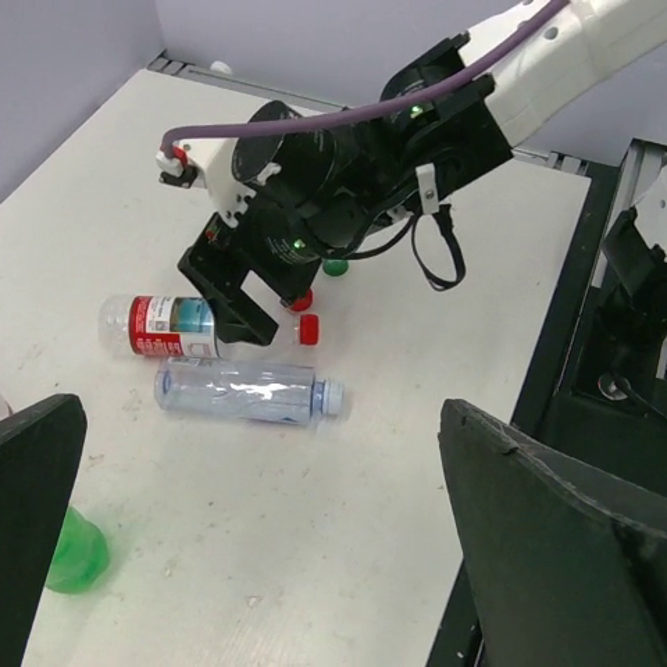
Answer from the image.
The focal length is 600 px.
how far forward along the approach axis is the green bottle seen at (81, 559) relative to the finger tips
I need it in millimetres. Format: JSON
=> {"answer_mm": 87}
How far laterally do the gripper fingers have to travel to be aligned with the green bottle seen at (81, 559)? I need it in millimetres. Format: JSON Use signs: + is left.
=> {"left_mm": 157}
